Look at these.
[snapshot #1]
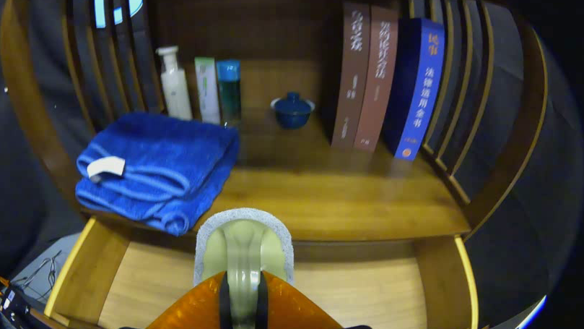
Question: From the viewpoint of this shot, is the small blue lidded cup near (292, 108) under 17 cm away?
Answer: No

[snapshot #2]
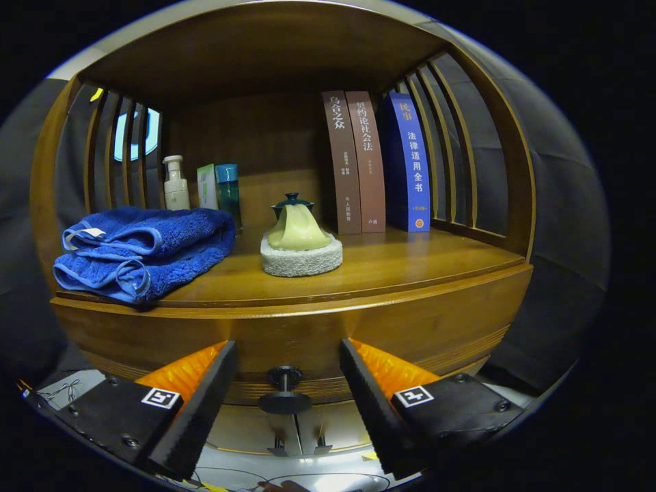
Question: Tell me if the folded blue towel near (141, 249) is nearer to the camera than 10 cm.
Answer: No

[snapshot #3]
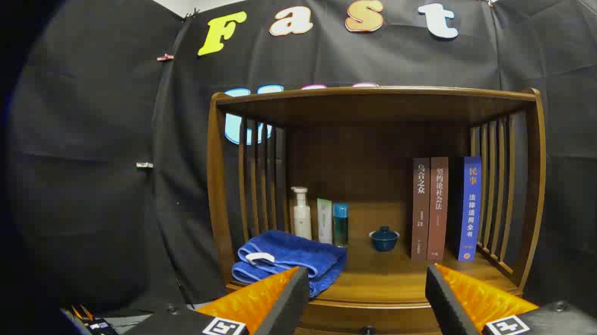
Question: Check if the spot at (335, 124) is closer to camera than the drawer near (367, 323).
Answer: No

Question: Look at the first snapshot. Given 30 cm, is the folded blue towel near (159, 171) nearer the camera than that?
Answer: Yes

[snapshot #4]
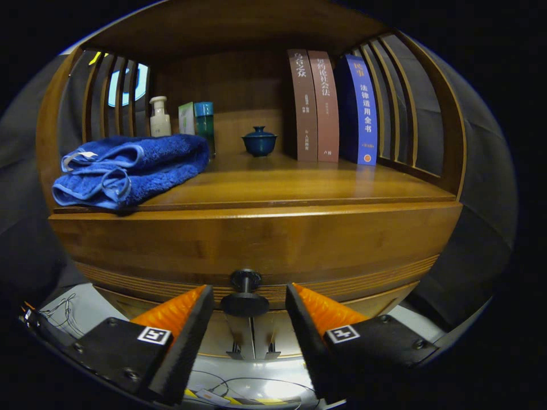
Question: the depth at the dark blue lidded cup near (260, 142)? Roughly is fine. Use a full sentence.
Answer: The z-distance from the camera to the dark blue lidded cup near (260, 142) is 33 cm.

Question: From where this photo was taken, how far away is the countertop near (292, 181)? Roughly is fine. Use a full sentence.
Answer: Along the camera's viewing axis, the countertop near (292, 181) is 18 cm out.

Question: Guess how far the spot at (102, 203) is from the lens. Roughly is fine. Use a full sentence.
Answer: The photo places the spot at (102, 203) at a depth of 11 cm.

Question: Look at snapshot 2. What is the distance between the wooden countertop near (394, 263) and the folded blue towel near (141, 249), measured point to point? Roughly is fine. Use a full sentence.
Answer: The distance separating the wooden countertop near (394, 263) and the folded blue towel near (141, 249) is roughly 21 cm.

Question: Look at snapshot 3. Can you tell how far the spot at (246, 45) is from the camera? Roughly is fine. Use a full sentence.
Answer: The spot at (246, 45) lies at roughly 122 cm from the camera.

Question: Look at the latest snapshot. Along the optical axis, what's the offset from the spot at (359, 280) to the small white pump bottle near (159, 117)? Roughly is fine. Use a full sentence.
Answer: The additional distance from the camera to the small white pump bottle near (159, 117), beyond the spot at (359, 280), is 13 cm.

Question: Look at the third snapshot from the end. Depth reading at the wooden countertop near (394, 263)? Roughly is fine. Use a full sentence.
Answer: Seen from the camera, the wooden countertop near (394, 263) lies at a depth of 19 cm.

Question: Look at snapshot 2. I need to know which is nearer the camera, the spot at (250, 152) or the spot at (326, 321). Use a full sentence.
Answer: Out of the spot at (250, 152) and the spot at (326, 321), closest to the camera is the spot at (326, 321).

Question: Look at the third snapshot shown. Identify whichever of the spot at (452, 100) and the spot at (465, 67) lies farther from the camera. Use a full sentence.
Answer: Between the spot at (452, 100) and the spot at (465, 67), the one lying at greater depth is the spot at (465, 67).

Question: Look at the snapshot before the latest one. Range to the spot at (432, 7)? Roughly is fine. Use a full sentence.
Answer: The camera depth at the spot at (432, 7) is 101 cm.

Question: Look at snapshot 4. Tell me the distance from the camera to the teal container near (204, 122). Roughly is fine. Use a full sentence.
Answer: In camera coordinates, the teal container near (204, 122) has a depth of 31 cm.

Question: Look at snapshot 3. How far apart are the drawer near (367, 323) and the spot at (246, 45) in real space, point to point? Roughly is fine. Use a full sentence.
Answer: A straight line from the drawer near (367, 323) to the spot at (246, 45) would be 145 cm long.

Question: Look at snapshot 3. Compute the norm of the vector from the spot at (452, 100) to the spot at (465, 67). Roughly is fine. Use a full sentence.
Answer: Measured point to point, the spot at (452, 100) and the spot at (465, 67) are 92 cm apart.

